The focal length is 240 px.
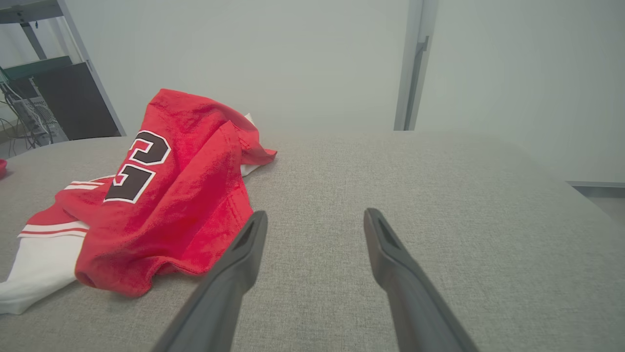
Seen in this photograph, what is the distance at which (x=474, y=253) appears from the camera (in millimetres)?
214

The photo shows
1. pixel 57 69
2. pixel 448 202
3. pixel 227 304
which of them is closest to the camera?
pixel 227 304

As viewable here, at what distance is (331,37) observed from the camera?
0.644m

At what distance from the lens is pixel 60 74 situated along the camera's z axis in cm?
129.3

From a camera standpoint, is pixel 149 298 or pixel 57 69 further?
pixel 57 69

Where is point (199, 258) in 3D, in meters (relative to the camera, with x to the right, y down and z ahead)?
(-0.098, 0.054, 0.209)

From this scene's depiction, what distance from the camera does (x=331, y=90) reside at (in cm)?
72.1

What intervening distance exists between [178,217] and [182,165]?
0.080m

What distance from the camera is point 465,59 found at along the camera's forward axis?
2.086ft

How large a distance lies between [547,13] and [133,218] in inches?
36.61

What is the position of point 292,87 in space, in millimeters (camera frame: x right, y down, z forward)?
(-60, -329, 729)

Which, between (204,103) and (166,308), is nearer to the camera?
(166,308)

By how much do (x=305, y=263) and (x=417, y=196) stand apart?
0.511 ft

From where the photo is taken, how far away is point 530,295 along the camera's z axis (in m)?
0.182

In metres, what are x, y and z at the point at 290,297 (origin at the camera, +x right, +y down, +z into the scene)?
(-0.017, 0.080, 0.191)

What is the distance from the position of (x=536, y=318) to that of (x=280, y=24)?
76.4cm

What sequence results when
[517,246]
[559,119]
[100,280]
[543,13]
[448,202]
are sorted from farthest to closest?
[559,119], [543,13], [448,202], [517,246], [100,280]

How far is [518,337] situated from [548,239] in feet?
0.388

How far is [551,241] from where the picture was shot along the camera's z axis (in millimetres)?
222

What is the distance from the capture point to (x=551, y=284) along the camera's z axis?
0.617ft

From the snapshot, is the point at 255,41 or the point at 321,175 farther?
the point at 255,41

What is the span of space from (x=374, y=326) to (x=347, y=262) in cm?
5.4

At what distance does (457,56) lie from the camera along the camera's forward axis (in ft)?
2.081
